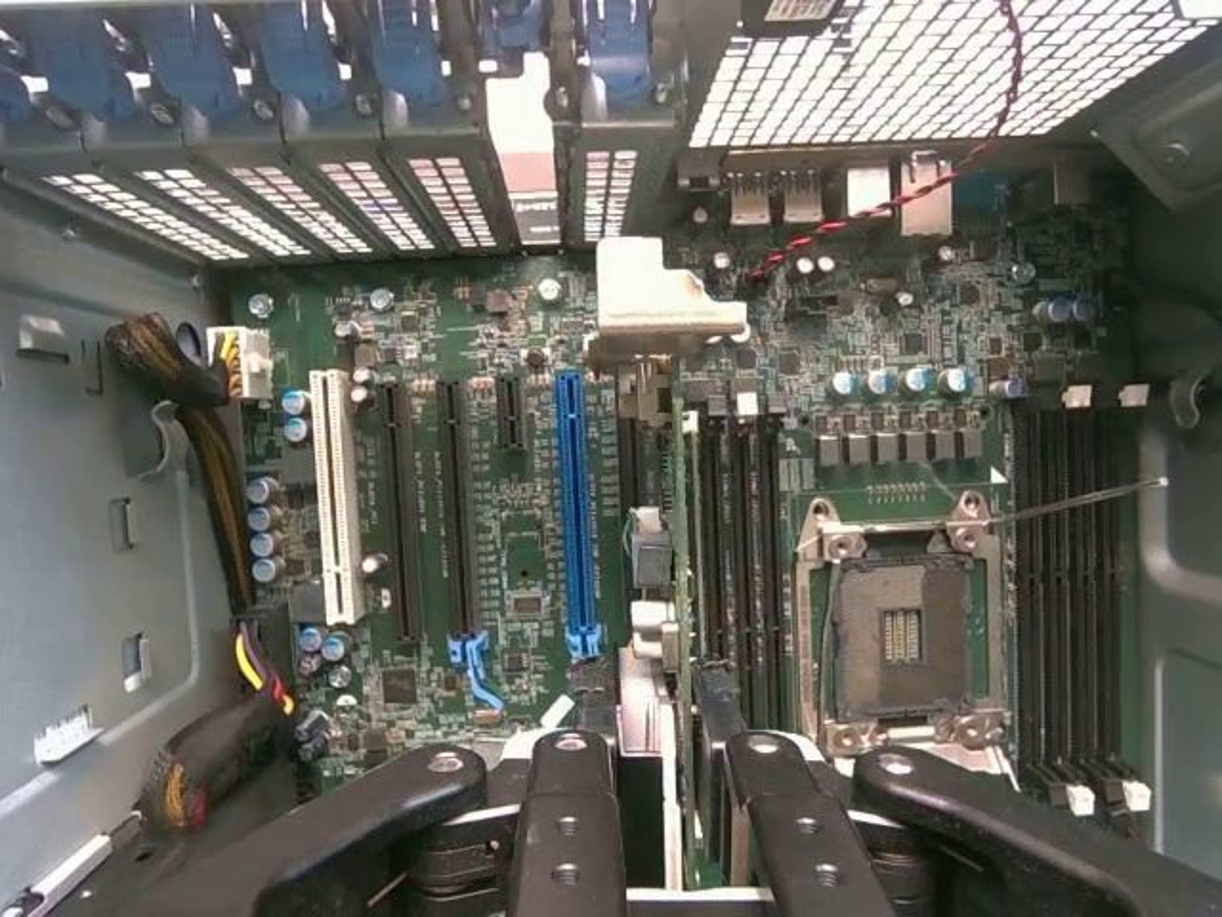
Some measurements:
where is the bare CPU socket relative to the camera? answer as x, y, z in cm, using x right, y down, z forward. (10.7, 5.5, 27.3)
